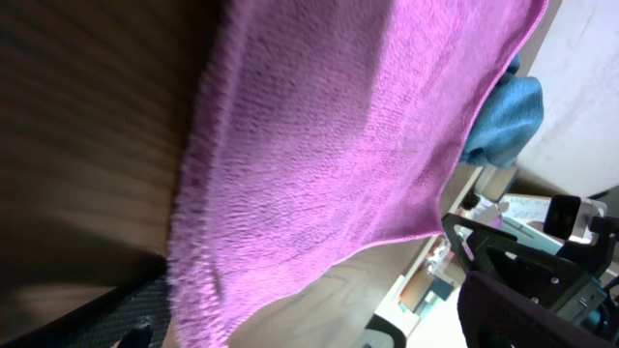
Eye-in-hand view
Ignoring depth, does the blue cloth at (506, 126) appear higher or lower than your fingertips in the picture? The blue cloth at (506, 126) is higher in the picture.
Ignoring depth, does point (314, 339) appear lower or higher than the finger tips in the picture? Point (314, 339) is lower in the picture.
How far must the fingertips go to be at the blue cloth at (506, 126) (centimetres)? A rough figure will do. Distance is 31 centimeters.
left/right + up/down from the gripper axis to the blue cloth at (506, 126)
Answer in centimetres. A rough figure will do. The gripper should go 20 centimeters to the right and 2 centimeters down.
